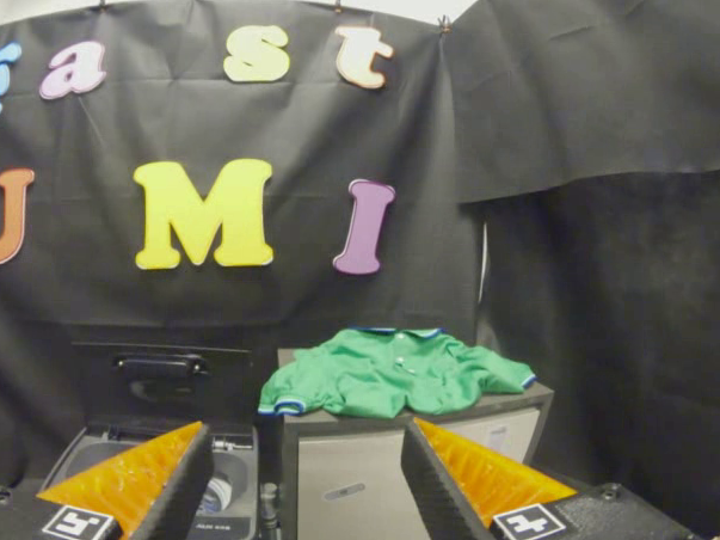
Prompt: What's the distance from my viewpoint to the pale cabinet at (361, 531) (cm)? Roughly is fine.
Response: It's 48 cm away.

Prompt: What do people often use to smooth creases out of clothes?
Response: An iron

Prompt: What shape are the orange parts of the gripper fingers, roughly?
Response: Triangular

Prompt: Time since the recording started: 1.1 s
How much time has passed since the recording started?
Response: 1.1 s

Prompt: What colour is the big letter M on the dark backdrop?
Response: Yellow

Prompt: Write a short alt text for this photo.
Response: A robot gripper's view of a collared shirt laid on a cabinet, with colourful letters on a black curtain behind.

